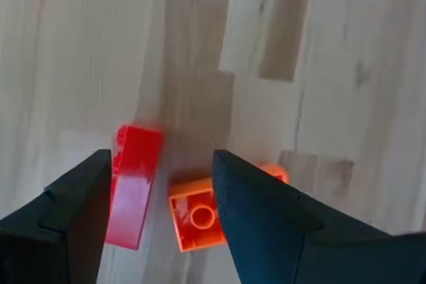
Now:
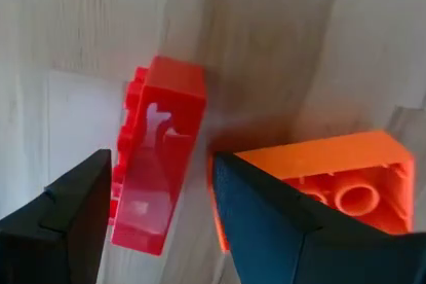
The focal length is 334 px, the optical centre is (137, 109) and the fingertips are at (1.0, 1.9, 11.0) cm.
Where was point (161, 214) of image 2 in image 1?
[137, 220]
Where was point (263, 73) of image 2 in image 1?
[199, 130]
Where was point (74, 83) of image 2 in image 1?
[80, 139]
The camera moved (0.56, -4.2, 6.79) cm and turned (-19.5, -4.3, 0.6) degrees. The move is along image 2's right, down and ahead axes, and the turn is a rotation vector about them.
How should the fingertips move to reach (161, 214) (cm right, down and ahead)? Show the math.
Match in image 1: (137, 220)
Lens distortion: small
Without the rotation = (137, 220) rotated by (19.5, 4.3, -0.6) degrees = (162, 102)
Disparity in y = 102 - 214 = -112 px
Pixels from centre = 102 - 109 = -7 px
Depth = (focal length * move down - pixels from centre * move ahead) / disparity = (334 * (-4.2) - (-7) * 6.79) / (-112) = (-1402.8 - (-47.53)) / (-112) = -1355.27 / (-112) = 12.1 cm
Right of the camera = (x - centre x) * depth / focal length = (161 - 137) * 12.1 / 334 = 0.9 cm
Down from the camera = (y - centre y) * depth / focal length = (214 - 109) * 12.1 / 334 = 3.8 cm
Offset = (right, down, depth) - fingertips = (0.9, 3.8, 12.1) - (1.0, 1.9, 11.0) = (-0.1, 1.9, 1.1) cm
Would the fingertips close on that exact spot? no
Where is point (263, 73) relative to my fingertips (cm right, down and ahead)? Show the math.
Match in image 1: (199, 130)
Lens distortion: small
Without the rotation = (199, 130) rotated by (19.5, 4.3, -0.6) degrees = (228, 12)
Disparity in y = 12 - 73 = -61 px
Pixels from centre = 12 - 109 = -97 px
Depth = (focal length * move down - pixels from centre * move ahead) / disparity = (334 * (-4.2) - (-97) * 6.79) / (-61) = (-1402.8 - (-658.63)) / (-61) = -744.17 / (-61) = 12.2 cm
Right of the camera = (x - centre x) * depth / focal length = (263 - 137) * 12.2 / 334 = 4.6 cm
Down from the camera = (y - centre y) * depth / focal length = (73 - 109) * 12.2 / 334 = -1.3 cm
Offset = (right, down, depth) - fingertips = (4.6, -1.3, 12.2) - (1.0, 1.9, 11.0) = (3.6, -3.2, 1.2) cm
Would the fingertips close on that exact spot? no
